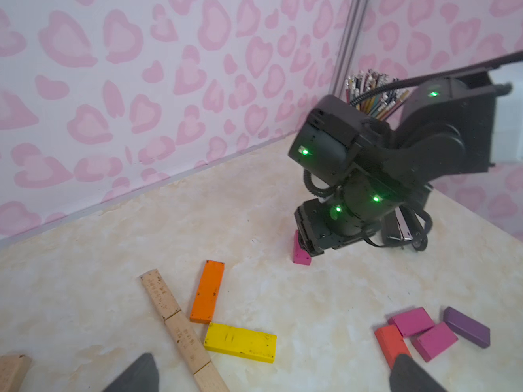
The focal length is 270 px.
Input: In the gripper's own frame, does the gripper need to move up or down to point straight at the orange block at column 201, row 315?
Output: Down
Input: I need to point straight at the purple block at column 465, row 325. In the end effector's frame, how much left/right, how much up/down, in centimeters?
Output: 28.6 centimeters right, 22.7 centimeters down
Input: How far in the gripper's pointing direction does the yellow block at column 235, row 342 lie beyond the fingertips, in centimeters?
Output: About 17.2 centimeters
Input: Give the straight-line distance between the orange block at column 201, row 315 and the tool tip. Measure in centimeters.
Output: About 28.8 centimeters
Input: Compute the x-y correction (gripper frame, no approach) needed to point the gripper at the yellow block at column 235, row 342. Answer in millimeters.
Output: 48 millimeters left, 198 millimeters down
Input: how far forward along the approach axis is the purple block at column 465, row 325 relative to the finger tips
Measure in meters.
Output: About 0.222 meters
